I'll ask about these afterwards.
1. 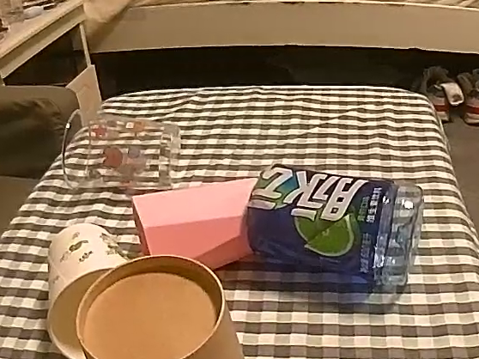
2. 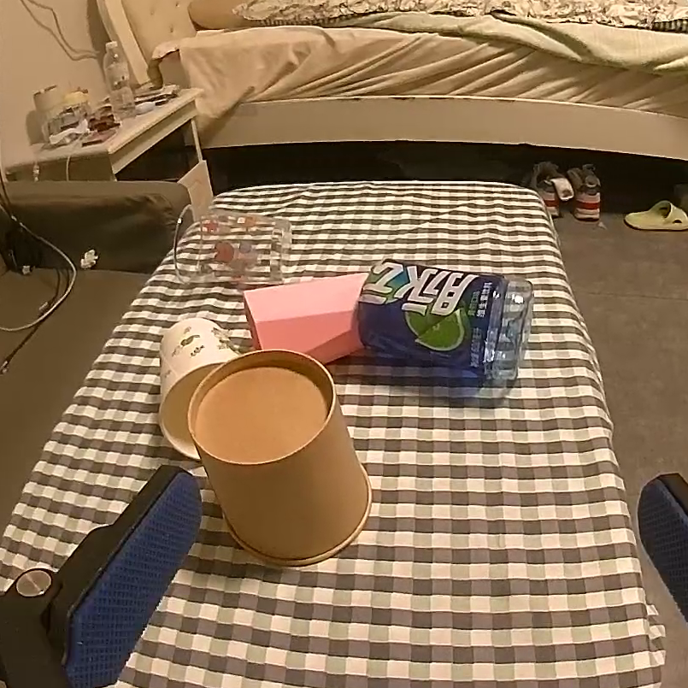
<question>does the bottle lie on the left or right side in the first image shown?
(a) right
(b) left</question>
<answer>a</answer>
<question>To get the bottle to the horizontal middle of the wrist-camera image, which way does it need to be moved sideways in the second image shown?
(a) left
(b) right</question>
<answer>a</answer>
